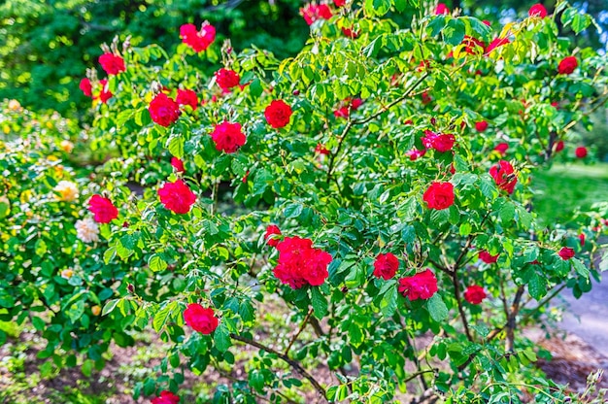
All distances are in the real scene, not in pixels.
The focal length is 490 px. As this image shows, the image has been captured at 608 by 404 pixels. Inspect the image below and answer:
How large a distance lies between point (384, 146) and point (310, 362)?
5.76 feet

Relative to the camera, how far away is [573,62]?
2.43 metres

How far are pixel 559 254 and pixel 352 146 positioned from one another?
3.28 feet

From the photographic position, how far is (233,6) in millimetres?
7555

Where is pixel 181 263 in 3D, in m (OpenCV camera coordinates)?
(-0.57, 0.29, 2.27)

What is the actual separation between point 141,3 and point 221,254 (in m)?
7.76

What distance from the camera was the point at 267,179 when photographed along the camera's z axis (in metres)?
1.80

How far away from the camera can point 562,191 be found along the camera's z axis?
10.7 m

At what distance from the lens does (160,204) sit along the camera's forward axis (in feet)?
6.03

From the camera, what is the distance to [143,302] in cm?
174

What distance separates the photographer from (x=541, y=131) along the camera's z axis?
265cm

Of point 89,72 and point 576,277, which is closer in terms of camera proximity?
point 576,277

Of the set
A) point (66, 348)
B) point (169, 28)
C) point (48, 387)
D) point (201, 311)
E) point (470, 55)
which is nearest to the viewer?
point (201, 311)

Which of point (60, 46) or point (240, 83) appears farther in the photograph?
point (60, 46)

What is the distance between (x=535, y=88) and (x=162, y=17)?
6.46 metres

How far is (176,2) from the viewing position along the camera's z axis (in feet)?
24.5

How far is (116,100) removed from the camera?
250 cm

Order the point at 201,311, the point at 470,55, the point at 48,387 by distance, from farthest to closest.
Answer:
the point at 48,387 > the point at 470,55 > the point at 201,311

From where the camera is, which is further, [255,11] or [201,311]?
[255,11]

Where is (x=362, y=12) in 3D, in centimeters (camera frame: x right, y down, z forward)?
(31, -100, 257)

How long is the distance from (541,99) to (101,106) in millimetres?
2333

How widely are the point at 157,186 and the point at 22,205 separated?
0.76m

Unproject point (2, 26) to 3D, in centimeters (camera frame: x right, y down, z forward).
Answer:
(-505, -293, 820)
